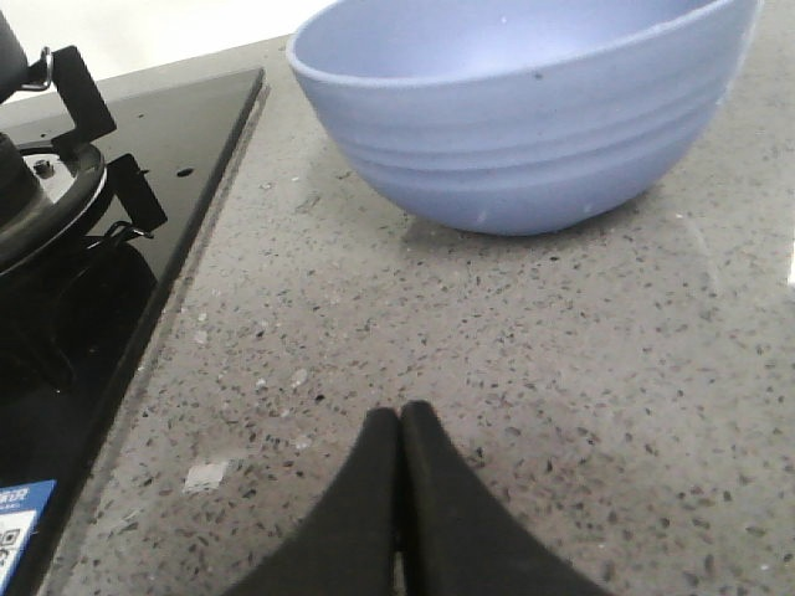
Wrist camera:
can see the bowl = yes
